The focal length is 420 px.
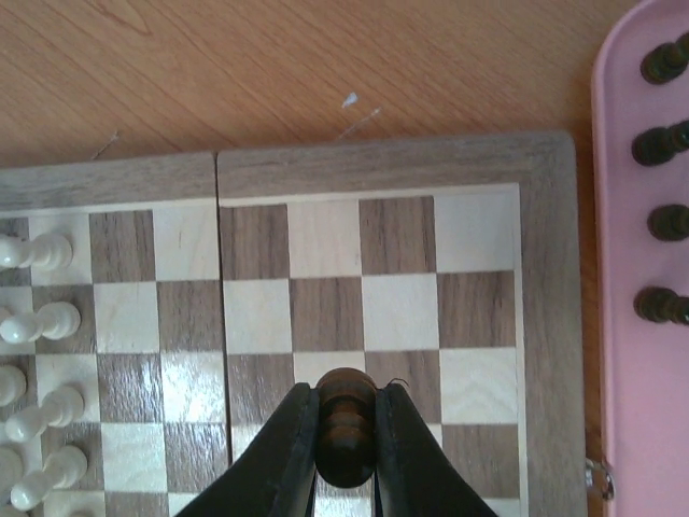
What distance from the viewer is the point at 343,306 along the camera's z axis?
17.2 centimetres

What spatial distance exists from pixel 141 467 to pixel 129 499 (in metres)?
0.015

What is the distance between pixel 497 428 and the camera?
0.548ft

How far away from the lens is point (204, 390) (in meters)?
0.178

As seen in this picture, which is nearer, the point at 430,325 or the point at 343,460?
the point at 343,460

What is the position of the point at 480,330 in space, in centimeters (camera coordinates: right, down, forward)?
(5.4, 2.9, 16.7)

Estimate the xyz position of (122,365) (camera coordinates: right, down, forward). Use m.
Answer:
(-0.097, 0.047, 0.182)

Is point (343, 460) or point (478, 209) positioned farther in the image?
point (478, 209)

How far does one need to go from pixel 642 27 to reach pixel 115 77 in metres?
0.239

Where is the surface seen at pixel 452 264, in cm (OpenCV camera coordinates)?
(4.3, 0.3, 16.7)

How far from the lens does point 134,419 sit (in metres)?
0.182

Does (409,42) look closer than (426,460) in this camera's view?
No

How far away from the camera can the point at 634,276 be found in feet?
0.590

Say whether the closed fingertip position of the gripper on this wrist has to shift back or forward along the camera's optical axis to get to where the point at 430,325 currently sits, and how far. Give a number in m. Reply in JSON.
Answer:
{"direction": "forward", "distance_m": 0.073}

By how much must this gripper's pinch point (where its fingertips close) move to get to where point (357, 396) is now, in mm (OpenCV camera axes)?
(2, -4, -5)

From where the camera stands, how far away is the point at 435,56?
190 millimetres

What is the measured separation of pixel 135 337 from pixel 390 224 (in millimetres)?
119

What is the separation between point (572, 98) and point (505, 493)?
0.556 ft

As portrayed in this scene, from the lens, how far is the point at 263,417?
0.577ft

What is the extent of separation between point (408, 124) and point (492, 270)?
3.01 inches

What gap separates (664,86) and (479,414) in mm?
158

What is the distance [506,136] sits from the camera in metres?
0.164

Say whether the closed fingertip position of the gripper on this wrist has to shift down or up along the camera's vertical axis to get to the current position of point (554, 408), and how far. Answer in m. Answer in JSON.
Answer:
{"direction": "down", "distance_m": 0.026}

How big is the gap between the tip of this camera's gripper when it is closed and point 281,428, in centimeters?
2.8

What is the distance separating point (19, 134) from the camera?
211 mm
